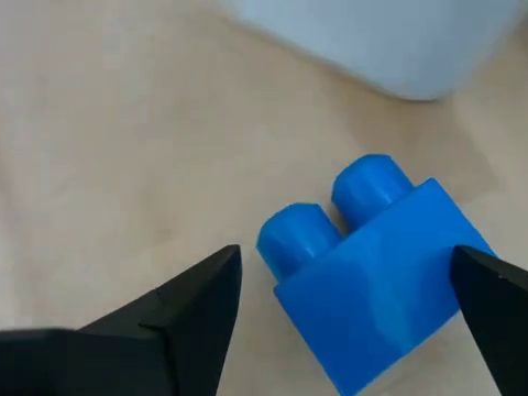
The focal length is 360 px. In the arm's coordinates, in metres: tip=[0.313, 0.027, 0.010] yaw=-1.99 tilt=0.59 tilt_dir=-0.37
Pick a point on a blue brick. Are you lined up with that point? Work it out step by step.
Blue brick: at (374, 264)
Where the gripper would land: (350, 260)
Offset right in the picture ≈ 0.007 m
Offset up in the picture ≈ -0.001 m
Picture right, in the arm's axes = (cos(yaw), sin(yaw)) = (cos(-1.99), sin(-1.99)) = (-0.407, -0.913)
Picture up, in the arm's axes = (-sin(yaw), cos(yaw)) = (0.913, -0.407)
Move = offset right · picture right + offset up · picture up = 0.007 · (-0.407, -0.913) + (-0.001) · (0.913, -0.407) = (-0.004, -0.006) m
New position = tip + move = (0.313, 0.027) + (-0.004, -0.006) = (0.309, 0.021) m
Length of the move = √((-0.004)² + (-0.006)²) = 0.007 m
Lined up (within 0.02 m)? 0.007 < 0.02, so yes
